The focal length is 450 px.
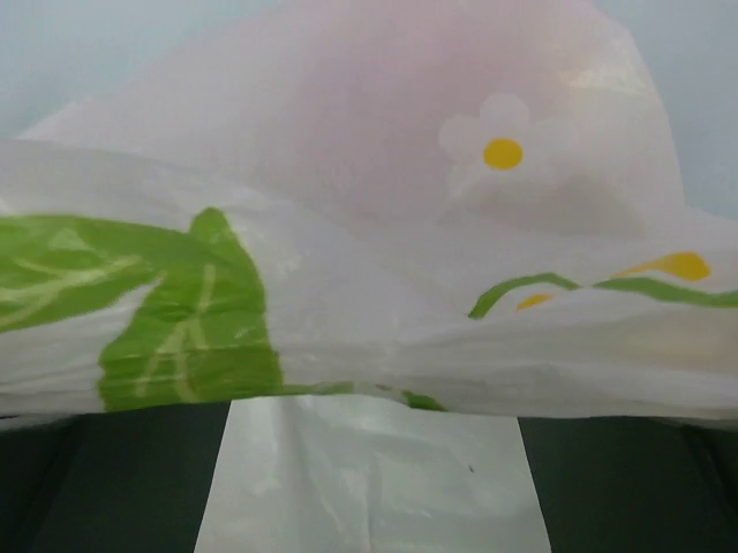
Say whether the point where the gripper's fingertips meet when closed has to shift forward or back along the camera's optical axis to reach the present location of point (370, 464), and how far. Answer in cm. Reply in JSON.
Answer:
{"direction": "forward", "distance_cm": 6.7}

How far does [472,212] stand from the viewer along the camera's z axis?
204 millimetres

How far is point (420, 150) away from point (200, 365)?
0.472 feet

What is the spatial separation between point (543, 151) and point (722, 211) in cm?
9.4

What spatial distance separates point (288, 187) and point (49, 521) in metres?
0.178

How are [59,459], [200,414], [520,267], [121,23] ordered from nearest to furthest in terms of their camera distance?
[59,459] → [200,414] → [520,267] → [121,23]

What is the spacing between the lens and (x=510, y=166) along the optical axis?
0.199 m

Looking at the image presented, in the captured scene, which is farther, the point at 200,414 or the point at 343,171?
the point at 343,171

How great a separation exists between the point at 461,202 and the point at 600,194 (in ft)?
0.195

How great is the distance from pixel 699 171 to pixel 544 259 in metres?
0.096

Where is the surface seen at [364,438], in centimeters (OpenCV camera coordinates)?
(-0.1, 8.1, 21.9)

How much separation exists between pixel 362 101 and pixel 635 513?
0.650 feet

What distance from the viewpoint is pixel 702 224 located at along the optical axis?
0.195 metres

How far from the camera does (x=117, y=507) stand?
78 mm

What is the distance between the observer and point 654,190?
0.195 metres

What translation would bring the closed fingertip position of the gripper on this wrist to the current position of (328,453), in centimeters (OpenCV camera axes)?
(-1.8, 7.2, 7.1)

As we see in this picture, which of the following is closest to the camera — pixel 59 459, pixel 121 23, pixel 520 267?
pixel 59 459

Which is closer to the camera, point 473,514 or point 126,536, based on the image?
point 126,536

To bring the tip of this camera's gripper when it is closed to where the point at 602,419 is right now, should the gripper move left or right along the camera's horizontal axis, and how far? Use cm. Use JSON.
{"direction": "right", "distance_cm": 4.6}

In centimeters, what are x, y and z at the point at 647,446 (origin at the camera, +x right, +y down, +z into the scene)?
(4.5, 2.8, 7.0)

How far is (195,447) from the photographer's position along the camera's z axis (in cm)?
11.1

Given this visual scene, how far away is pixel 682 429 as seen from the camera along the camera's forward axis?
61mm

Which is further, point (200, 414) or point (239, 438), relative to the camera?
point (239, 438)

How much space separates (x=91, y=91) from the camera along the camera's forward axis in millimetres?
262

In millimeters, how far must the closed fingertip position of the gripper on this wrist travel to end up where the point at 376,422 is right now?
89

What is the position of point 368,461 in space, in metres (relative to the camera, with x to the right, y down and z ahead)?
(0.000, 0.091, 0.217)

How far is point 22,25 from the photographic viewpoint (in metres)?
0.278
